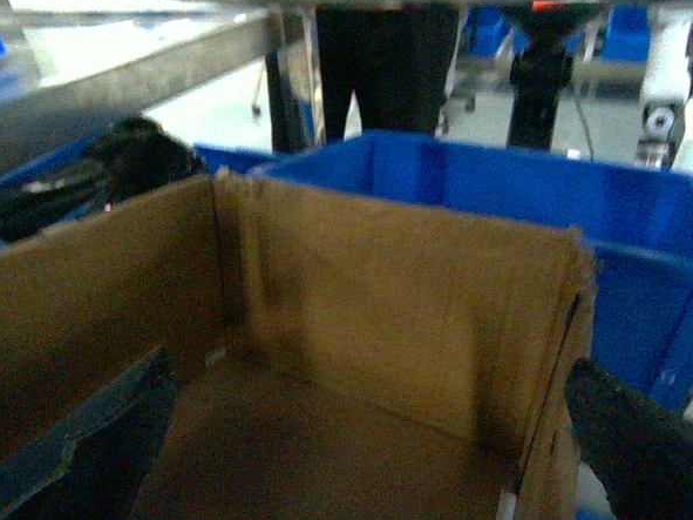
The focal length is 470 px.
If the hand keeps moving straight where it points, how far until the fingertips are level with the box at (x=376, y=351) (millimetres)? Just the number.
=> 225
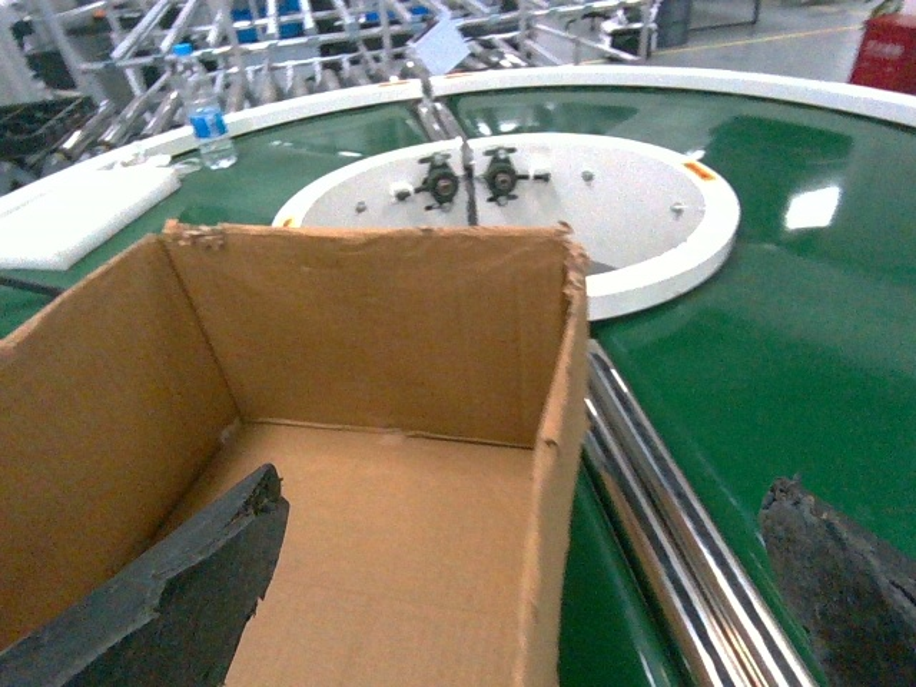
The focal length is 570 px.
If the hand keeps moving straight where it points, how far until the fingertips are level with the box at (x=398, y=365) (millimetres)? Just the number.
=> 308
